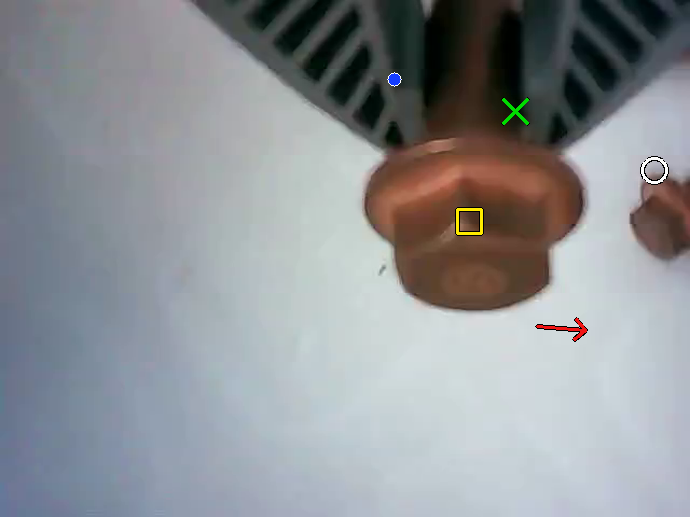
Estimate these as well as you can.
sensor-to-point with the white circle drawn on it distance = 22 cm
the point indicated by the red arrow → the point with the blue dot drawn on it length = 22 cm
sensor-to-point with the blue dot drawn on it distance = 7 cm
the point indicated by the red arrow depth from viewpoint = 24 cm
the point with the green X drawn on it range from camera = 7 cm
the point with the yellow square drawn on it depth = 7 cm
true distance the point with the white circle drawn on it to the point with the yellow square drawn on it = 20 cm
